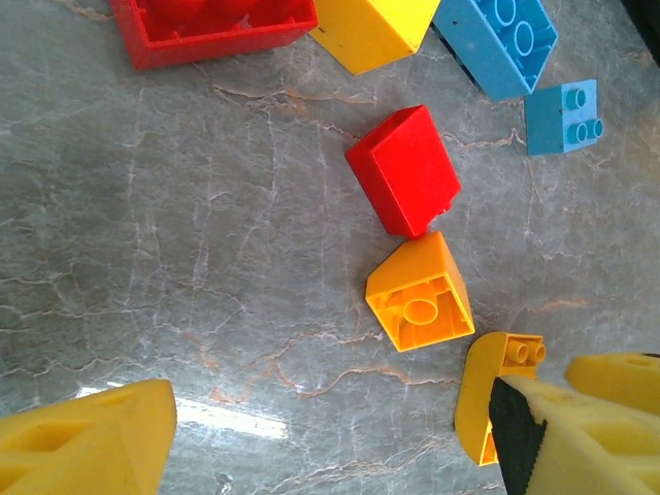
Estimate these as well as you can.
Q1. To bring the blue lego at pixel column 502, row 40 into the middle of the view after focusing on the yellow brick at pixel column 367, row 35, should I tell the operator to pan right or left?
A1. right

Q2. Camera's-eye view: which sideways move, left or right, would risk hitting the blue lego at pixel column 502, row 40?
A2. right

